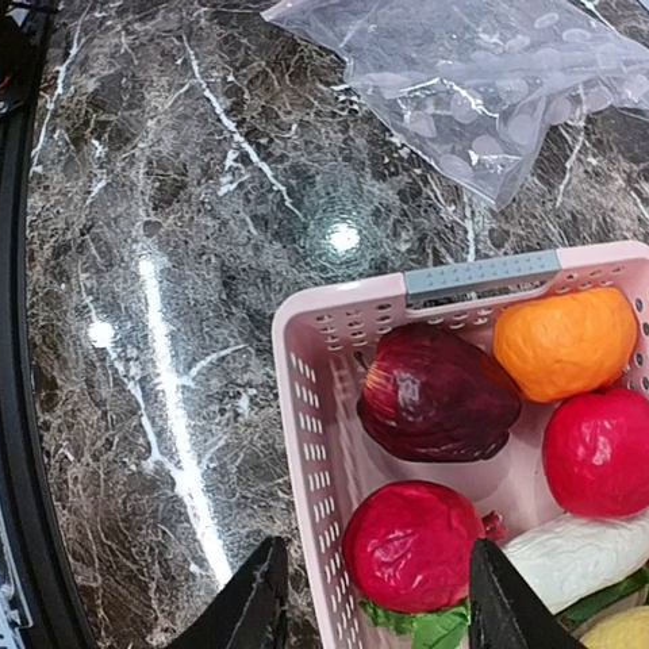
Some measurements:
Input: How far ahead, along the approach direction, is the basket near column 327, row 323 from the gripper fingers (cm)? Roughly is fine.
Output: The basket near column 327, row 323: 15 centimetres.
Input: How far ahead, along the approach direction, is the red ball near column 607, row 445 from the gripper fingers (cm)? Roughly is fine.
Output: The red ball near column 607, row 445: 10 centimetres.
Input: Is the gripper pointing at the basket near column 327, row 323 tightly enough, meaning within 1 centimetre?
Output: No
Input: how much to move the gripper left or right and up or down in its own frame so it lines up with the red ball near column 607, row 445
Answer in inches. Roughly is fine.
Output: The sideways and vertical offset from the gripper's axis to the red ball near column 607, row 445 is 4 inches right and 2 inches down.
